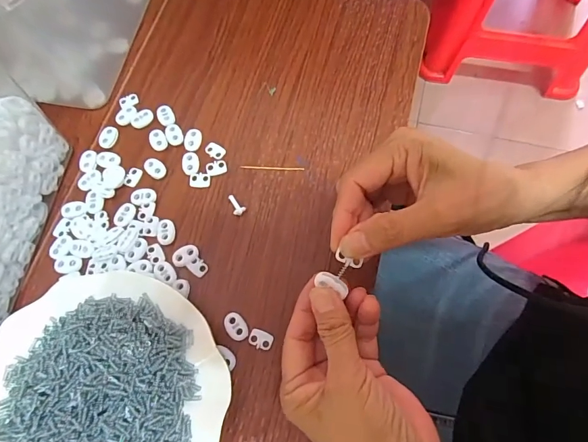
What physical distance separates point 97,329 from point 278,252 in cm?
15.0

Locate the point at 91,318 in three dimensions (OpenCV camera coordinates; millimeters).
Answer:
(-154, 74, 290)

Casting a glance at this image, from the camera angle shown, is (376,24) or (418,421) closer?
(418,421)

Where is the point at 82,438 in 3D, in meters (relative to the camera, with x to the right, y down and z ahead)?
(-0.147, 0.151, 0.265)

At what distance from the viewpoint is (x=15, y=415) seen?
0.882 ft

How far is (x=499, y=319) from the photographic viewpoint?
0.403 metres

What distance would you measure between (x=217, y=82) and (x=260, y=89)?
0.150 ft

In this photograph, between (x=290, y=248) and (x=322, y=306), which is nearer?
(x=322, y=306)

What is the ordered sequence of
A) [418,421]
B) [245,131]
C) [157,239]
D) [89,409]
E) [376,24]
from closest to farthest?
[418,421] → [89,409] → [157,239] → [245,131] → [376,24]

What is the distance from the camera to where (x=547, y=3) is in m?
1.062

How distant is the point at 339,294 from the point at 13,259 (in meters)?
0.271

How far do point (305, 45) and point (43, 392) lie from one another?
379mm

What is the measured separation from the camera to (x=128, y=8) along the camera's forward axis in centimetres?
42.4

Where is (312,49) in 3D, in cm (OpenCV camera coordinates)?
(1.9, -17.6, 39.5)

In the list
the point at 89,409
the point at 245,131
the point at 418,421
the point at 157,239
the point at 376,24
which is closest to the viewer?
the point at 418,421

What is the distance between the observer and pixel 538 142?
0.927 metres

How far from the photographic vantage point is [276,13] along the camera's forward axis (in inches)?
16.23

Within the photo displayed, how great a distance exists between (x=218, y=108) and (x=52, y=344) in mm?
249

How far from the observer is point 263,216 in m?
0.339

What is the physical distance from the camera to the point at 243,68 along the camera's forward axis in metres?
0.395

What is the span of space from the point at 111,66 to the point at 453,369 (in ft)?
1.547

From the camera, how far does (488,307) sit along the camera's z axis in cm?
41.1

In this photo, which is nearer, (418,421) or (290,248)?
(418,421)
